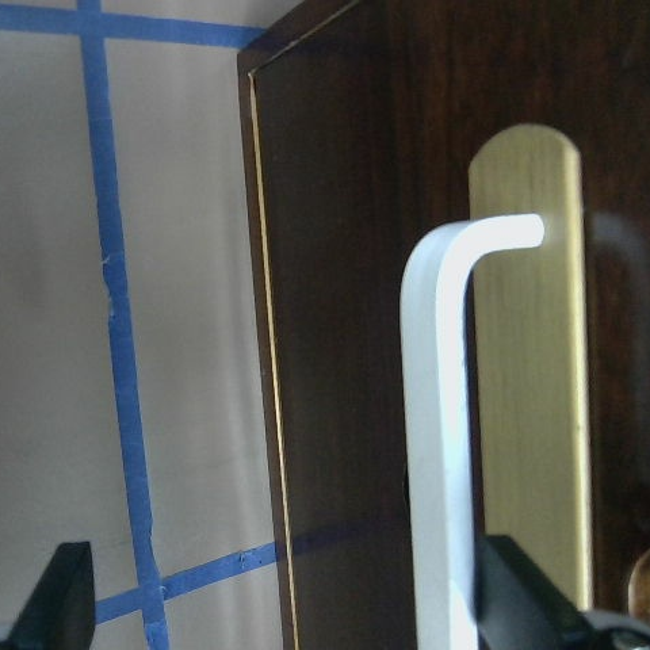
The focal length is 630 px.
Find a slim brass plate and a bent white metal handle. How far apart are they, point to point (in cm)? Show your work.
Slim brass plate: pixel (531, 321), depth ≈ 15.5 cm
Bent white metal handle: pixel (443, 257), depth ≈ 14.1 cm
Difference across the image ≈ 3.0 cm
Depth difference = 15.5 - 14.1 = 1.4 cm
Distance = √(difference across the image² + depth difference²) = √(3.0² + 1.4²) = 3.3 cm
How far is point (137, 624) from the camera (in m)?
0.293
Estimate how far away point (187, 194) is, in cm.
28.5
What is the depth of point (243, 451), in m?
0.309
